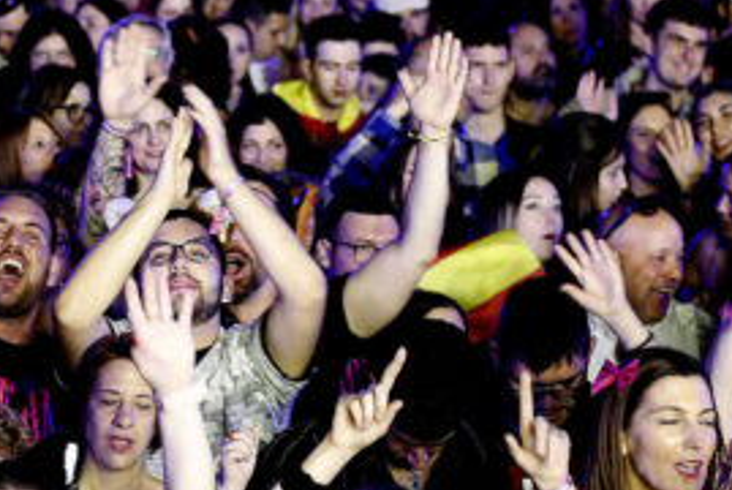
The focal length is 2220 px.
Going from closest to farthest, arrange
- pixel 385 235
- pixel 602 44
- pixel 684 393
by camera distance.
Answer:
pixel 684 393 → pixel 385 235 → pixel 602 44

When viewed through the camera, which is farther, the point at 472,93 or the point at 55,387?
the point at 472,93

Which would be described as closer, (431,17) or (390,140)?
(390,140)

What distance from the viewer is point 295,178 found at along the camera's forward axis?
263 inches

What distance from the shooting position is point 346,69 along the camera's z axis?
7.65m

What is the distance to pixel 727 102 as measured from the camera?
7.29 m

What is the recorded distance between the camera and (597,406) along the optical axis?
184 inches

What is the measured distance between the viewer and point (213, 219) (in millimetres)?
5779

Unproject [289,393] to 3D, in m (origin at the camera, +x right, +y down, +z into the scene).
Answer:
(-0.17, 0.34, 5.06)

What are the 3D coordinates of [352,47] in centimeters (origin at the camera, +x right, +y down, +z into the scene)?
(-5, -68, 766)

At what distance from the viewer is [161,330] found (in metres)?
3.78

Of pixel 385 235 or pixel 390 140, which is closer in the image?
pixel 385 235

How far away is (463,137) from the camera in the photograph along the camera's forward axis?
7.44 meters

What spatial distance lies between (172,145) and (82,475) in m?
0.75

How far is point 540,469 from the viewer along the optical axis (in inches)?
160

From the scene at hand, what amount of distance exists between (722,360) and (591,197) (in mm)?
1561

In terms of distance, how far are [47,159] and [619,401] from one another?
86.7 inches

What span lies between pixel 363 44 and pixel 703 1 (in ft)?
5.91

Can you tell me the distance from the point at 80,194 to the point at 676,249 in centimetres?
160

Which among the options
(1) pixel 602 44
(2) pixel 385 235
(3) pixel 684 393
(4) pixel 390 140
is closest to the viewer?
(3) pixel 684 393

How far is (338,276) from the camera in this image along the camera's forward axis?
561 centimetres

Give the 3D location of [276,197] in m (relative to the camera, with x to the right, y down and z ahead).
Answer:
(-0.24, -0.13, 5.94)

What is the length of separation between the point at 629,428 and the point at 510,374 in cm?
73
